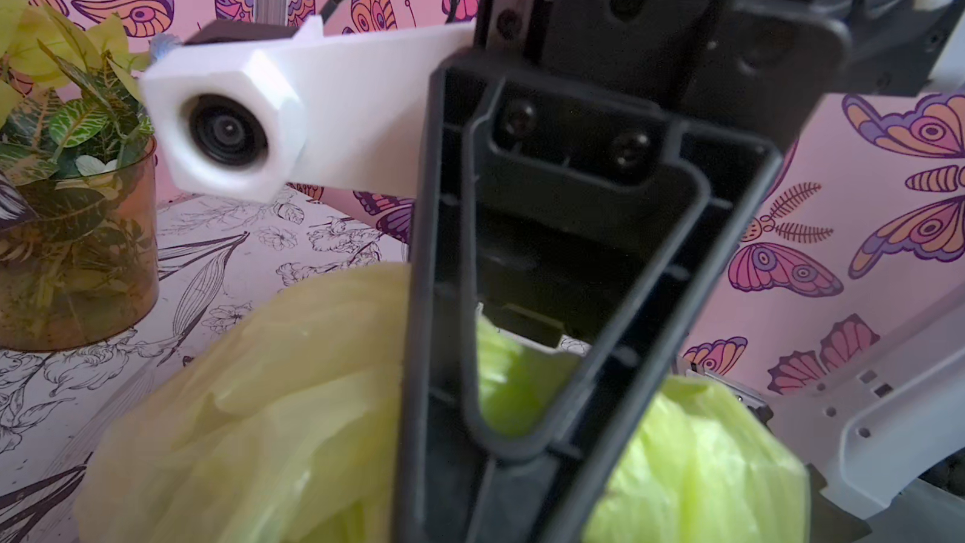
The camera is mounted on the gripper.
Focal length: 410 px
Is the potted plant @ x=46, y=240 on the left or right of the gripper as seen in the photo?
Looks like left.
What's the forward offset of the potted plant from the fingertips along the tool axis? Roughly is fine.
23 cm along the approach axis.
